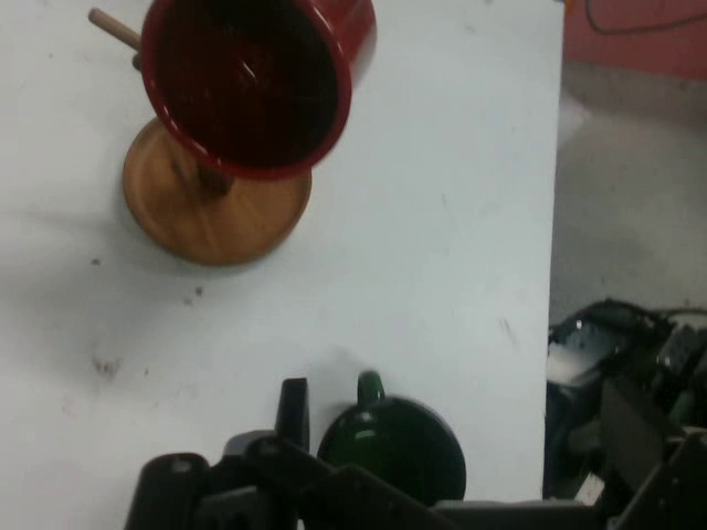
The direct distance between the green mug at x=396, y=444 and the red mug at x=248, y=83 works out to 0.27 m.
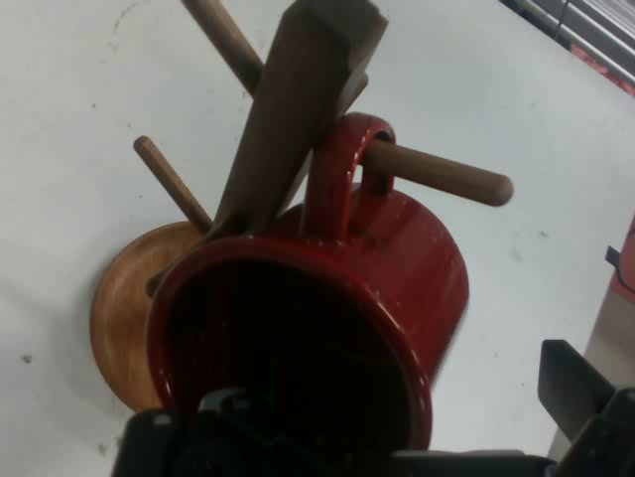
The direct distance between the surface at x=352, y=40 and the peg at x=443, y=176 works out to 0.05 m.
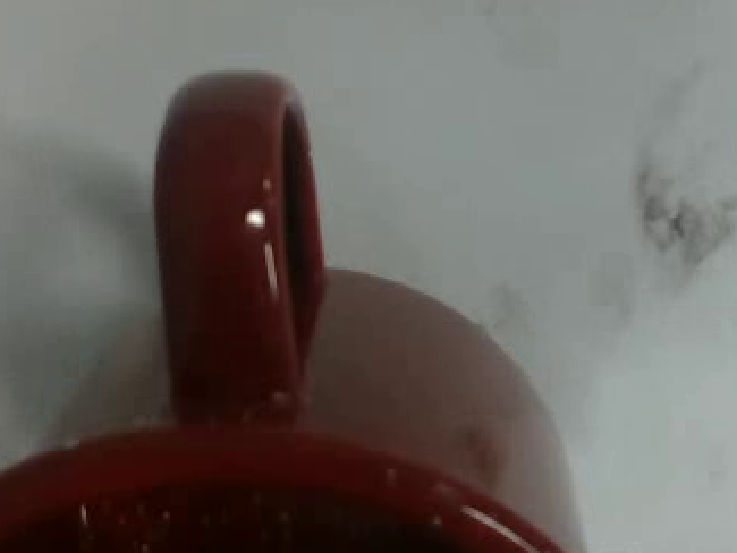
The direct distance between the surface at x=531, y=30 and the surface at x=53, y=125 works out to 0.09 m.
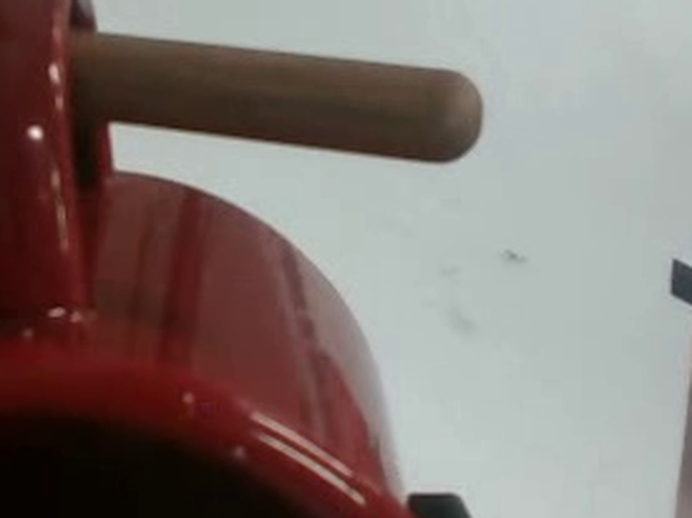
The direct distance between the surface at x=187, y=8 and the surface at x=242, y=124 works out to 0.42 m.
